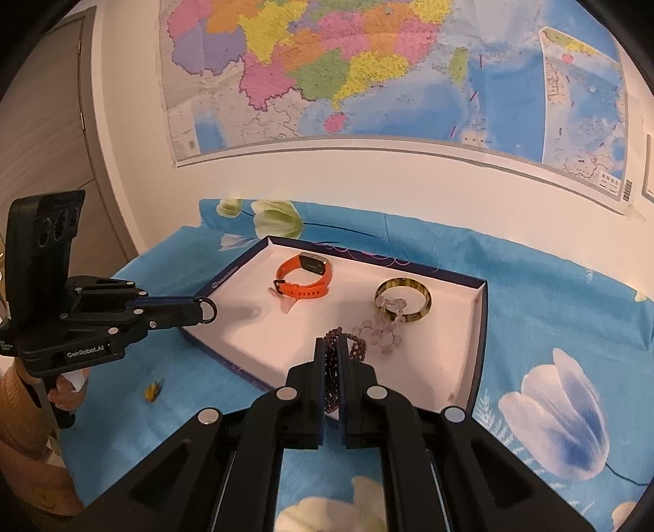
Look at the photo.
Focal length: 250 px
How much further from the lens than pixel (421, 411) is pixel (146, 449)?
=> 7.4 cm
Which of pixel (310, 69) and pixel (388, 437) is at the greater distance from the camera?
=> pixel (310, 69)
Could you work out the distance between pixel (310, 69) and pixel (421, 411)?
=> 39.3 cm
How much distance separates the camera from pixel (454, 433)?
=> 5.8 cm
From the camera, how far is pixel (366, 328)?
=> 24.0 cm
